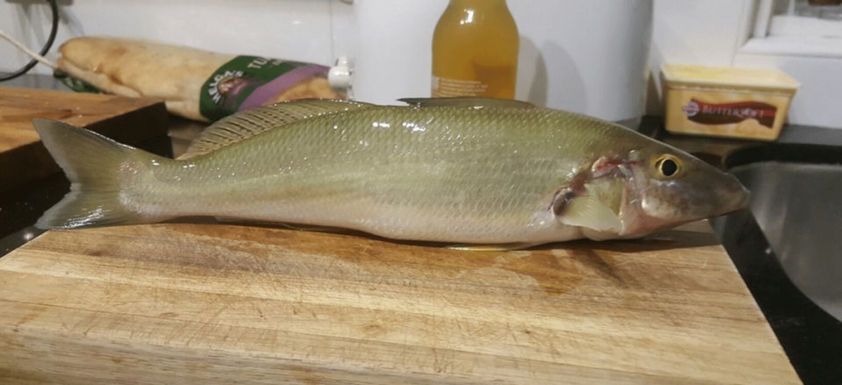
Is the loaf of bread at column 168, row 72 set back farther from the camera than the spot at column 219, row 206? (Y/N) Y
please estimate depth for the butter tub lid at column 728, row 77 34.1 inches
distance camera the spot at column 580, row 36 31.4 inches
